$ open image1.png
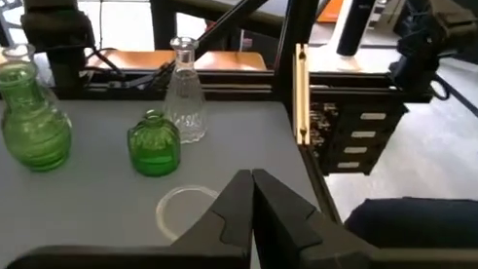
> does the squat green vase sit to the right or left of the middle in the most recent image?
left
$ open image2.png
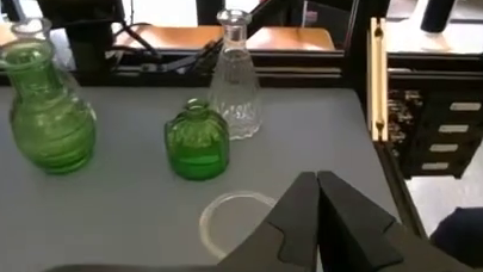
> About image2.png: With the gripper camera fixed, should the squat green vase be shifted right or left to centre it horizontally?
right
